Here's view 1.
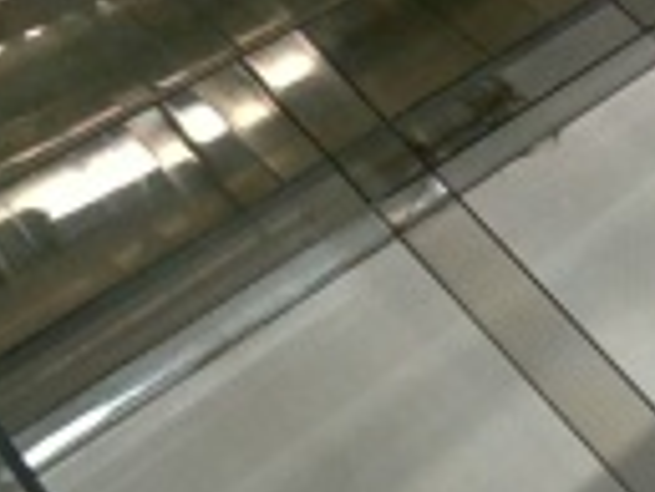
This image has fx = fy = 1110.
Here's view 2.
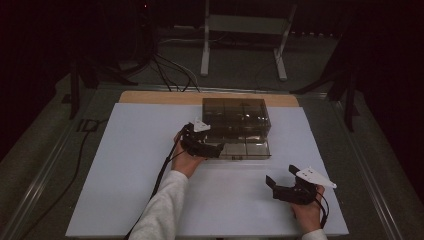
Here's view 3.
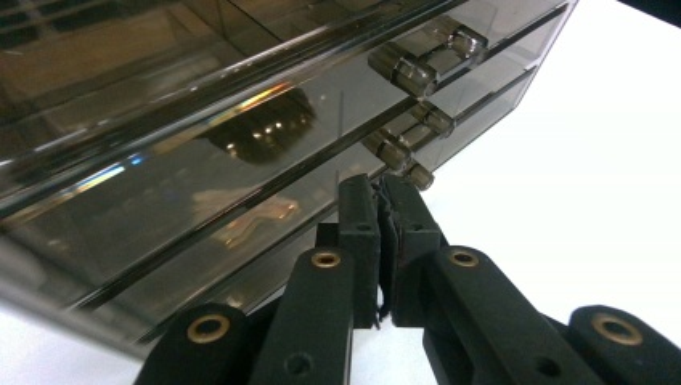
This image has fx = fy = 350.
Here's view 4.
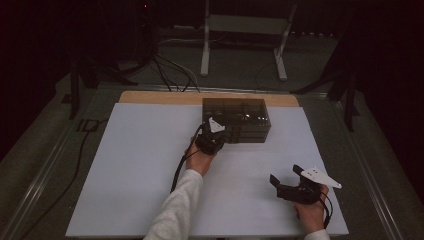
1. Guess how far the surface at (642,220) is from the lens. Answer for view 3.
Approximately 18.2 centimetres.
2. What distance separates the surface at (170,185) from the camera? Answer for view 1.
The surface at (170,185) sits about 14.9 centimetres away.
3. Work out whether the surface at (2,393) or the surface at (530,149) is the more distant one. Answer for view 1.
It's the surface at (530,149).
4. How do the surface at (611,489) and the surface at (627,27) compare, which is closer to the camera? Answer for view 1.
The surface at (611,489) is nearer.
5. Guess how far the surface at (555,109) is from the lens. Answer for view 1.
Roughly 23.0 centimetres from the viewpoint.
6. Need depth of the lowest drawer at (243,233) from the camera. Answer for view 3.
About 10.5 centimetres.
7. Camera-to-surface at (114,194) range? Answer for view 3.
Close to 6.5 centimetres.
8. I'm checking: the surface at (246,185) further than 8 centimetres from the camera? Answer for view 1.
yes
